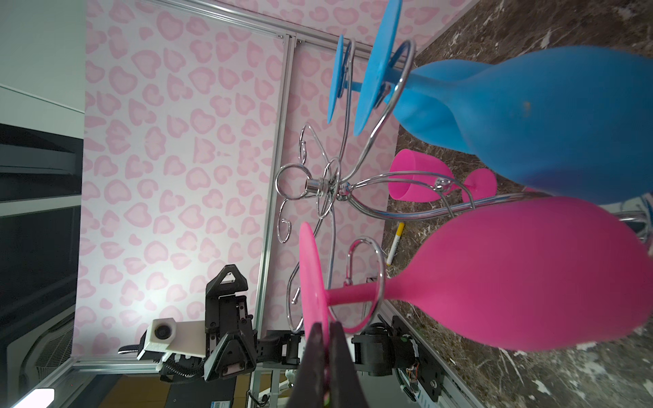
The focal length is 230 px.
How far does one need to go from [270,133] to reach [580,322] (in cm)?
76.3

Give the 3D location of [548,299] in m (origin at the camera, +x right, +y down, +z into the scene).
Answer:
(0.098, 0.039, 0.100)

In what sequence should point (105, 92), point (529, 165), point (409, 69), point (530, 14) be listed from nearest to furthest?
point (409, 69), point (529, 165), point (530, 14), point (105, 92)

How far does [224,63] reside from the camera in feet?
2.315

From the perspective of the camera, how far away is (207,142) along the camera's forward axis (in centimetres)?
72.2

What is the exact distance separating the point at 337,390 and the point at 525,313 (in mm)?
97

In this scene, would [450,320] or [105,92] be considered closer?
[450,320]

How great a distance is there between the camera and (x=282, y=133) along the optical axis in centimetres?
72.8

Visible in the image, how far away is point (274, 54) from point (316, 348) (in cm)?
83.3

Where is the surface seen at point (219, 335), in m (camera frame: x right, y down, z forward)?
(-0.164, 0.189, 0.355)

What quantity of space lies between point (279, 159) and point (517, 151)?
2.184 ft

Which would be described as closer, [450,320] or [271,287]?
[450,320]

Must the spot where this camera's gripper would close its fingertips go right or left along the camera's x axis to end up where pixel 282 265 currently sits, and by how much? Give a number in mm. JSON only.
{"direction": "left", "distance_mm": 147}

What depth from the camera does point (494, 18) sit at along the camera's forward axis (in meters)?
0.439

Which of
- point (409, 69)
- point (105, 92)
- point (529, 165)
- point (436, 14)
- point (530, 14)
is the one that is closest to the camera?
point (409, 69)

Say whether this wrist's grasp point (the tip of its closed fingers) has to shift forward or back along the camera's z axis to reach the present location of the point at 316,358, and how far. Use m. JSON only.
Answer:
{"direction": "back", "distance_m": 0.022}

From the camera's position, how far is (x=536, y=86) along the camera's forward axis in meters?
0.120

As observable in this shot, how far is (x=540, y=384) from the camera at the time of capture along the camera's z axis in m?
0.301

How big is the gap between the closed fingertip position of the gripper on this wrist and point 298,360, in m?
0.652

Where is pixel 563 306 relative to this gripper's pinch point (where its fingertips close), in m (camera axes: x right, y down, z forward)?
(0.105, -0.009, 0.005)

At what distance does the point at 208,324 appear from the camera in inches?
13.74

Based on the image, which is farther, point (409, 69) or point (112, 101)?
point (112, 101)

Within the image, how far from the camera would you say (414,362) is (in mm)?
531

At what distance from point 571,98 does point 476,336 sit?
12.3 cm

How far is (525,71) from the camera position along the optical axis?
0.413 feet

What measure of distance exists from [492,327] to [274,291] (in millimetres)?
778

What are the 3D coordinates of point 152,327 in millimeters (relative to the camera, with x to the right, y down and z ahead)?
(-230, 153, 306)
